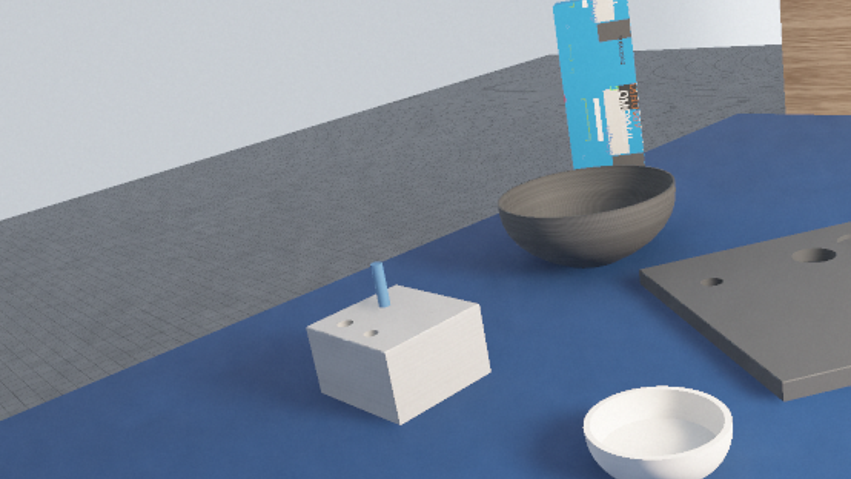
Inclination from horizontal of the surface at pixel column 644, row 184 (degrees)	77 degrees
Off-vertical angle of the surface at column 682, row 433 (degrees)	90 degrees
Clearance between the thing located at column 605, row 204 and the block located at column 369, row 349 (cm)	11 centimetres
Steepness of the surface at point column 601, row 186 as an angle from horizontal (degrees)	75 degrees
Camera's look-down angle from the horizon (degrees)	17 degrees
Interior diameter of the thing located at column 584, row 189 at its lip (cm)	12 centimetres
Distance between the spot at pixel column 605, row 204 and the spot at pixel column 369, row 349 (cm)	29 centimetres
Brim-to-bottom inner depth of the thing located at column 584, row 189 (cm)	5 centimetres
